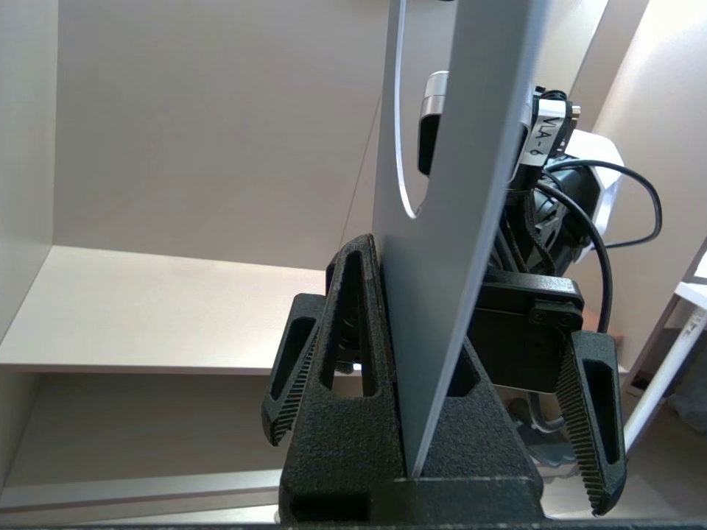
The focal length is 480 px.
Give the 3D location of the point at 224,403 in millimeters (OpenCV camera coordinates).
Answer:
(-330, 354, 1206)

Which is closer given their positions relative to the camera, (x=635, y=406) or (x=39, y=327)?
(x=39, y=327)

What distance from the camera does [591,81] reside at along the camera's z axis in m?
1.195

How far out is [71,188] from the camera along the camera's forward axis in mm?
997

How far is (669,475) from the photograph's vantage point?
4.340 ft

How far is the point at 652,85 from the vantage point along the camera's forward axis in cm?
110.9

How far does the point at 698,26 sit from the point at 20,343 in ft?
4.753

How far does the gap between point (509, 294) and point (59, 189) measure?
1.050m

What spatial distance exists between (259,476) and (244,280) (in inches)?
17.69

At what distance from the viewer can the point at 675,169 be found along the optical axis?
104.6 centimetres

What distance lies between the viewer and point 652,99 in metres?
1.106

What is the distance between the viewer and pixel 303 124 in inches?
42.63

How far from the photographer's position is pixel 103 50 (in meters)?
0.903

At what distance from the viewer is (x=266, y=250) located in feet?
3.934

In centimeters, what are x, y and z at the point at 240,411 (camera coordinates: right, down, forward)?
(-28.8, 37.4, 119.7)

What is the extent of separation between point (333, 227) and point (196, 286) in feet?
1.229

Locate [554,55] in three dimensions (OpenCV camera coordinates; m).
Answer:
(0.486, -0.507, 1.172)

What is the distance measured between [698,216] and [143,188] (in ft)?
3.856

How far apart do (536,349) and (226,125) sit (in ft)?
3.101

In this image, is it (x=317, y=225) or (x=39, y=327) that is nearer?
(x=39, y=327)
